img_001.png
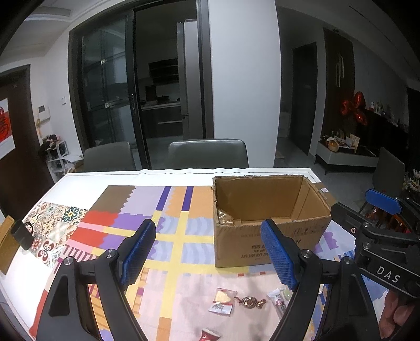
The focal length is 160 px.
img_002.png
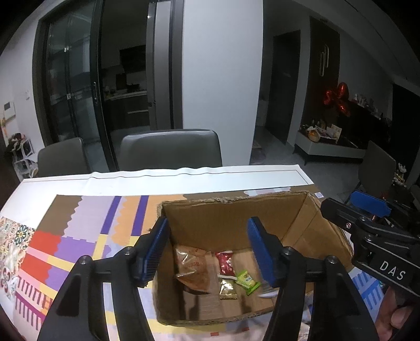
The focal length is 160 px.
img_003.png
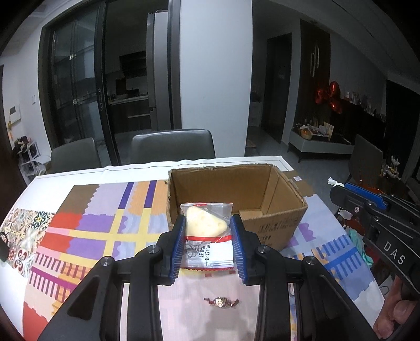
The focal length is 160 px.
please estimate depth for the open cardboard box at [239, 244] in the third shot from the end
About 0.264m
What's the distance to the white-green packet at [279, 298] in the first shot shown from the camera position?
About 0.238m
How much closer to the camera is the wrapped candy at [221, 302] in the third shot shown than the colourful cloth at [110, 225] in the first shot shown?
0.201m
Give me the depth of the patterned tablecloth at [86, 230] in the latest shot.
About 0.348m
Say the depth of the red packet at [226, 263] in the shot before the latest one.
About 0.255m
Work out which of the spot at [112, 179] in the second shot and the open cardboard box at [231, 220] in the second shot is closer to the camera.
The open cardboard box at [231, 220] in the second shot
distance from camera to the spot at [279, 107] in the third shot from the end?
About 1.224m
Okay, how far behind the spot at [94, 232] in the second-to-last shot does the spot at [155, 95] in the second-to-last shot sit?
About 0.909m
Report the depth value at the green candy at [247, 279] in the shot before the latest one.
About 0.233m
